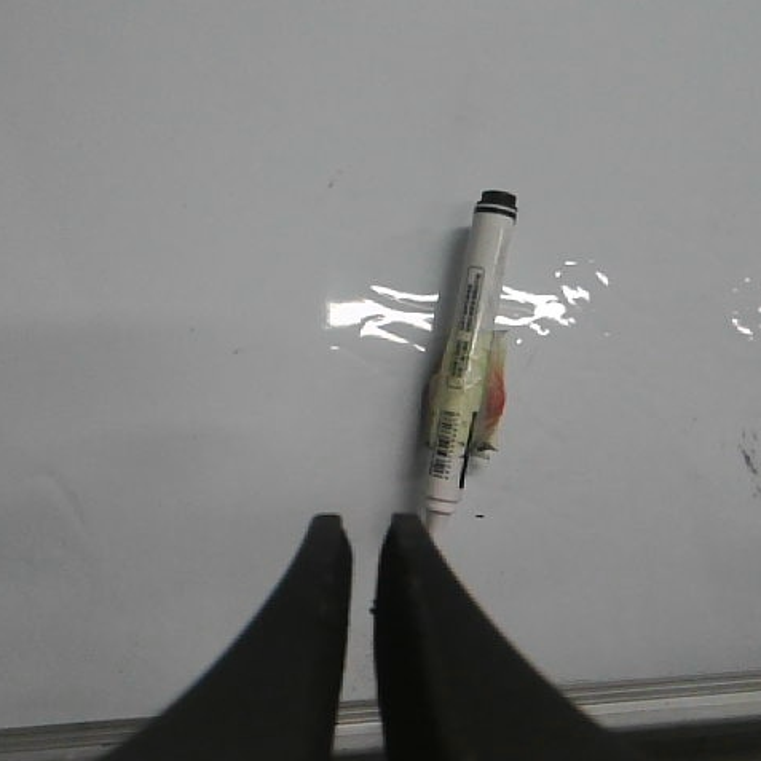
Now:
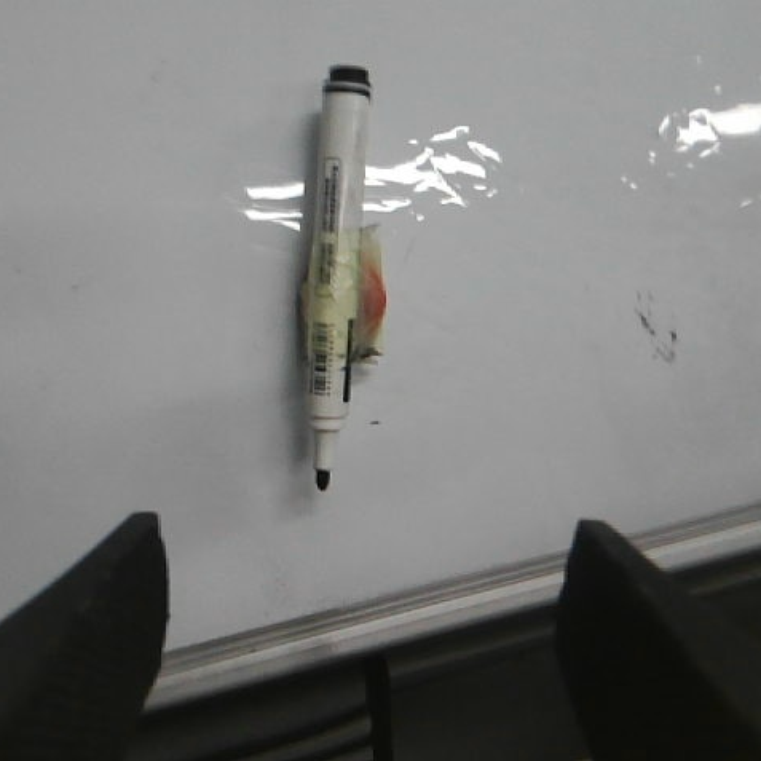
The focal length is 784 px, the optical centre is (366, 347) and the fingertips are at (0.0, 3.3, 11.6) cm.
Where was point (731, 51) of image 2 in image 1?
out of view
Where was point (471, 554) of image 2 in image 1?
[557, 665]
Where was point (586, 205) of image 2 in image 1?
[698, 341]
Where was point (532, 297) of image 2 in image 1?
[639, 419]
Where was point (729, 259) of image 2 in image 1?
out of view
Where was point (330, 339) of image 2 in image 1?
[454, 427]
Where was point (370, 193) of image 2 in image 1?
[502, 304]
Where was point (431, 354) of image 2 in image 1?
[540, 459]
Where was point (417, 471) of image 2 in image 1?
[515, 570]
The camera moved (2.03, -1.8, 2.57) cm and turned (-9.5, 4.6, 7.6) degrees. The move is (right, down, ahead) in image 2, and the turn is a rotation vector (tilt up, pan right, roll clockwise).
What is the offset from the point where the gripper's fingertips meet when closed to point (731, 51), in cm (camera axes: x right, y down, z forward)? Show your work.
Same point in image 1: out of view, so can't triangulate
Depth ≈ 29.1 cm
Right of the camera ≈ 13.4 cm
Down from the camera ≈ -10.8 cm
From the fingertips = (right, down, depth) - fingertips = (13.4, -10.8, 29.1) - (0.0, 3.3, 11.6) = (13.4, -14.1, 17.5) cm
Between the fingers? no
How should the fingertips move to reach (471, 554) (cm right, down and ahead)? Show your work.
Same point in image 1: (557, 665)
Lens distortion: small
Without the rotation = (557, 665) rotated by (9.5, -4.6, -7.6) degrees = (513, 496)
Disparity in y = 496 - 554 = -58 px
Pixels from centre = 496 - 347 = 149 px
Depth = (focal length × move down - pixels from centre × move ahead) / disparity = (784 × (-1.8) - 149 × 2.57) / (-58) = (-1411.2 - 382.93) / (-58) = -1794.13 / (-58) = 30.9 cm
Right of the camera = (x - centre x) × depth / focal length = (471 - 366) × 30.9 / 784 = 4.1 cm
Down from the camera = (y - centre y) × depth / focal length = (554 - 347) × 30.9 / 784 = 8.2 cm
From the fingertips = (right, down, depth) - fingertips = (4.1, 8.2, 30.9) - (0.0, 3.3, 11.6) = (4.1, 4.9, 19.3) cm
Between the fingers? no
